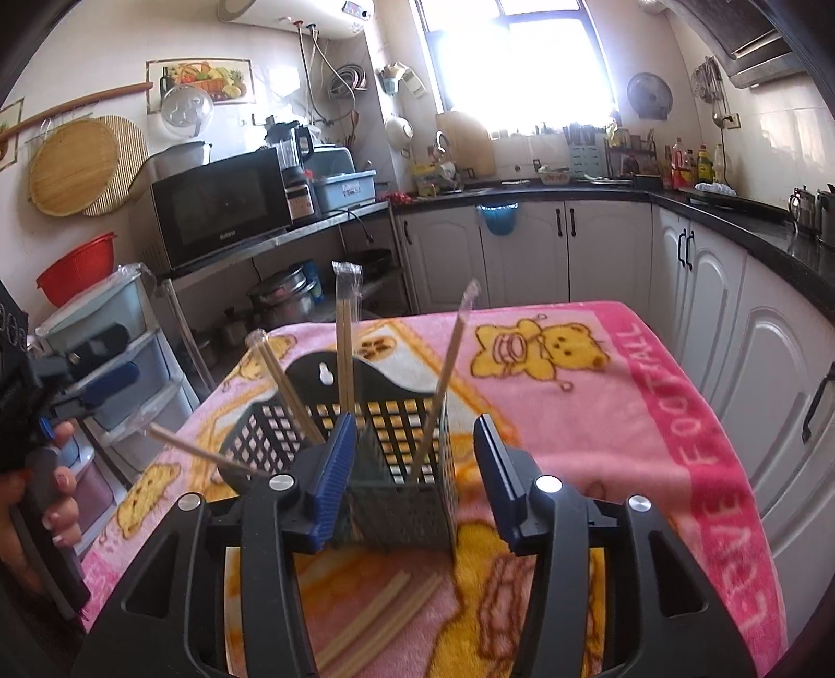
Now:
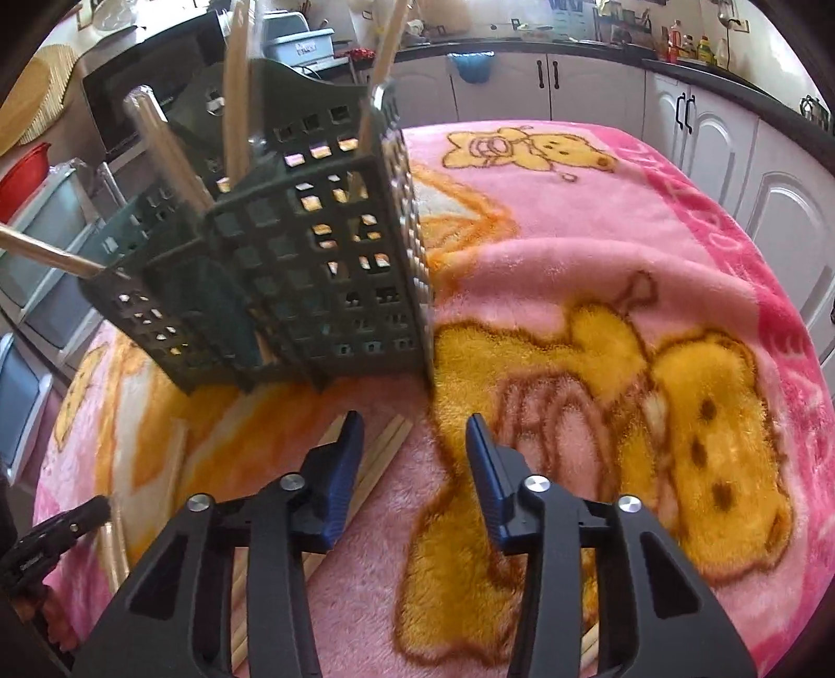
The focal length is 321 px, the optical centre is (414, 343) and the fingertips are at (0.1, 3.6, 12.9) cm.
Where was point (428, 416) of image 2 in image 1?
[450, 574]
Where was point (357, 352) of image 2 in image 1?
[414, 539]
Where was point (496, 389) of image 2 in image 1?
[490, 561]
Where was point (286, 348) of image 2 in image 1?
[372, 533]
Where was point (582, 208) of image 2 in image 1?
[571, 423]
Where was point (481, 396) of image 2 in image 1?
[481, 565]
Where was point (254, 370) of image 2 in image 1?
[343, 538]
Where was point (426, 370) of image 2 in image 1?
[451, 548]
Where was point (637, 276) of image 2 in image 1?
[594, 486]
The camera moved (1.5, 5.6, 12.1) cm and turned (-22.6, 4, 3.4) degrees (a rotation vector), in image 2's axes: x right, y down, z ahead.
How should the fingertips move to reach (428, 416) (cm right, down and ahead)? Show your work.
Same point in image 1: (450, 574)
Lens distortion: too large to triangulate
Depth by eye ≈ 14.1 cm
Right of the camera = (x - centre x) · depth / focal length = (428 - 414) · 14.1 / 321 = 0.6 cm
Down from the camera = (y - centre y) · depth / focal length = (416 - 343) · 14.1 / 321 = 3.2 cm
Offset = (right, down, depth) - fingertips = (0.6, 3.2, 14.1) - (0.1, 3.6, 12.9) = (0.5, -0.4, 1.2) cm
Is that point where the fingertips would close? maybe
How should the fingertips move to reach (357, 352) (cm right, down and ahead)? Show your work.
Same point in image 1: (414, 539)
Lens distortion: too large to triangulate
Depth by eye ≈ 14.2 cm
Right of the camera = (x - centre x) · depth / focal length = (357 - 414) · 14.2 / 321 = -2.5 cm
Down from the camera = (y - centre y) · depth / focal length = (352 - 343) · 14.2 / 321 = 0.4 cm
Offset = (right, down, depth) - fingertips = (-2.5, 0.4, 14.2) - (0.1, 3.6, 12.9) = (-2.6, -3.2, 1.3) cm
Is that point where the fingertips would close? no
